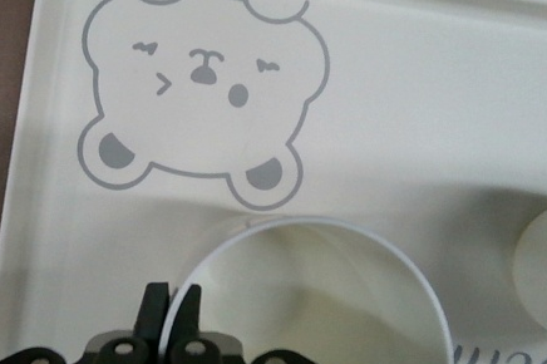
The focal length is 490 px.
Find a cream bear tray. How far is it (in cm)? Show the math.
Location: (211, 80)
Endpoints: (15, 139), (527, 222)
Size in the image = sqrt((527 - 15)^2 + (222 - 139)^2) = 519 px
Real size: about 21.7 cm
Distance from the camera = focal length * real size / size in the image = 490 * 21.7 / 519 = 20.5 cm
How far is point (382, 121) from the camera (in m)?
0.206
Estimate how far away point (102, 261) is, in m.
0.201
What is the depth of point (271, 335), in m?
0.201
